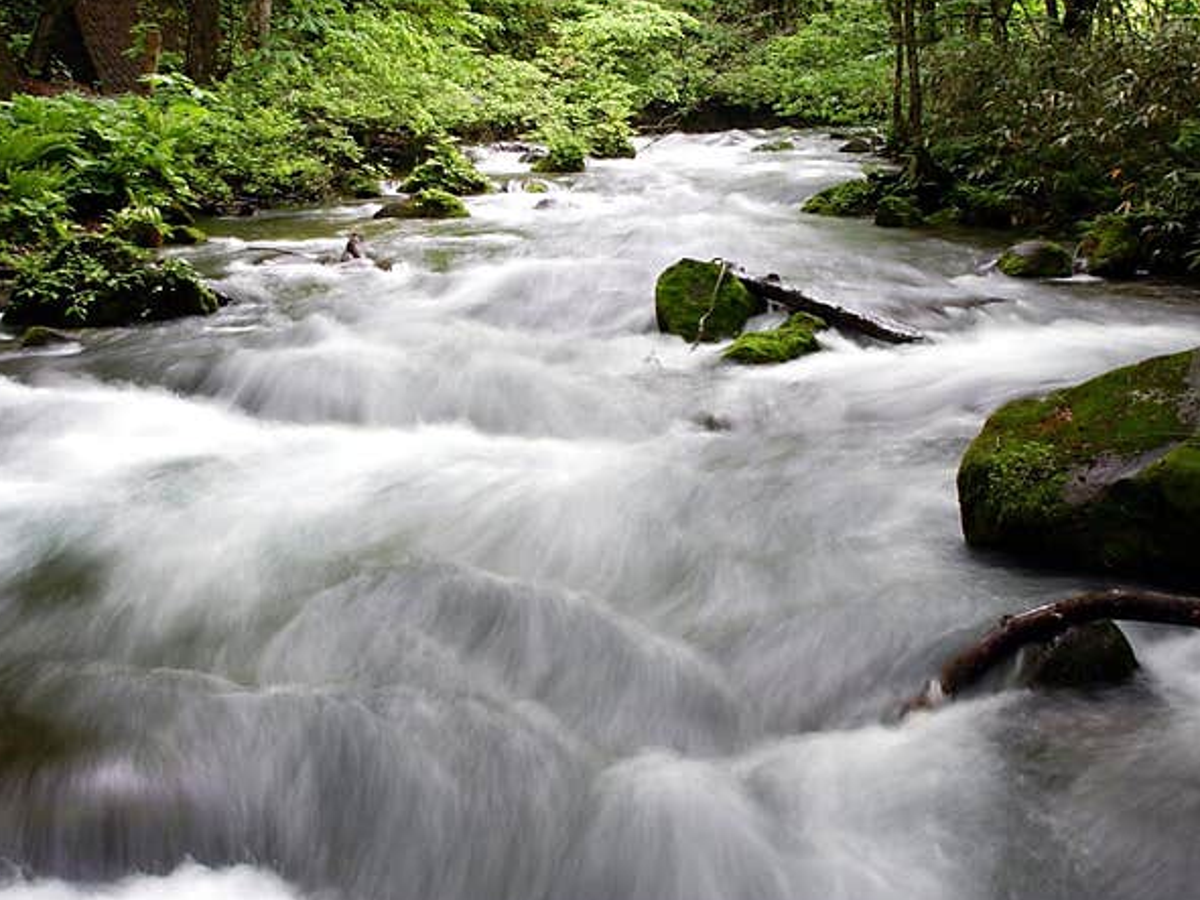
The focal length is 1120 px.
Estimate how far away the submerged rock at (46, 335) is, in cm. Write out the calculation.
Edge pixels: (18, 340), (74, 338)
True size ≈ 34.8 cm
Apparent size = sqrt((74 - 18)^2 + (340 - 338)^2) = 56 px
Depth = focal length * true size / apparent size = 1120 * 34.8 / 56 = 696.0 cm
